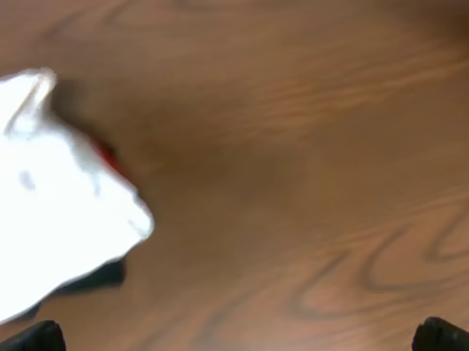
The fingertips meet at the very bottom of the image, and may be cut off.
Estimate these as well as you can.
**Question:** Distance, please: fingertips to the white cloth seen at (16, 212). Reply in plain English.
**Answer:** The white cloth seen at (16, 212) sits 30.8 centimetres from the gripper's fingertips.

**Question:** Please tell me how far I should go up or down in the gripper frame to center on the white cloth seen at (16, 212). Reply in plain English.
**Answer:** The TCP, moving up or down in the end effector's frame to center on the white cloth seen at (16, 212), needs to go 7.7 centimetres down.

